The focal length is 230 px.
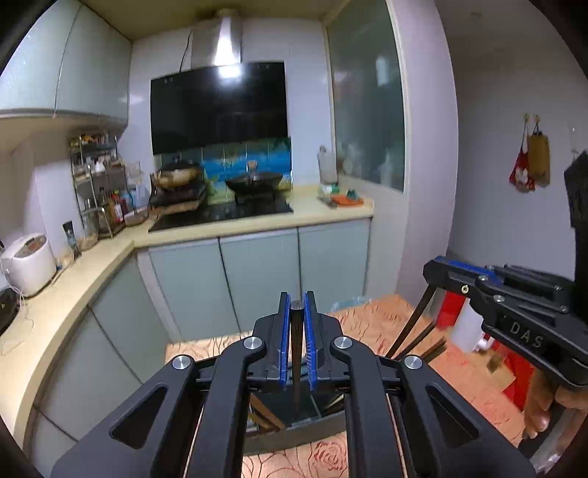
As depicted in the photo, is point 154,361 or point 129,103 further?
point 129,103

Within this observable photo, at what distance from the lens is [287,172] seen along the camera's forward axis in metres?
1.464

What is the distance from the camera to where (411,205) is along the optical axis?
0.803m

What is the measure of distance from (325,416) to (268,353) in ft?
0.782

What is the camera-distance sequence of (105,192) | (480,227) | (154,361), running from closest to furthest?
(154,361)
(105,192)
(480,227)

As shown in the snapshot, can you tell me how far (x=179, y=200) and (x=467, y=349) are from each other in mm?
1412

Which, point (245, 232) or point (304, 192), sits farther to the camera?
point (304, 192)

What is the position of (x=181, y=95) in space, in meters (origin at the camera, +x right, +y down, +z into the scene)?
(-0.662, -0.879, 1.002)

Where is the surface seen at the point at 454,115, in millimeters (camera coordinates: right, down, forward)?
(700, -562, 682)

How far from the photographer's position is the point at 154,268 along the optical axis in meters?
0.955

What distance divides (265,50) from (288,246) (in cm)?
129.8

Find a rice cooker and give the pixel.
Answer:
[28,263]

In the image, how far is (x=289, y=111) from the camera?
1.303 metres

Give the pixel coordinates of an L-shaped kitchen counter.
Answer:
(92, 265)

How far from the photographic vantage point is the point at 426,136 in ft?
2.296

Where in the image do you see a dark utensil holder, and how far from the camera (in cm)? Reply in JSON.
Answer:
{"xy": [294, 419], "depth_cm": 22.5}

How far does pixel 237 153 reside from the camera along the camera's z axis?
1.346 m

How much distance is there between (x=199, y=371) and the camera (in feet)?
0.225

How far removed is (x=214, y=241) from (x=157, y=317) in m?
0.580

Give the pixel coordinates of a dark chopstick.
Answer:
(297, 368)

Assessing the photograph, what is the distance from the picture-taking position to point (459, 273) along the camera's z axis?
0.392 feet
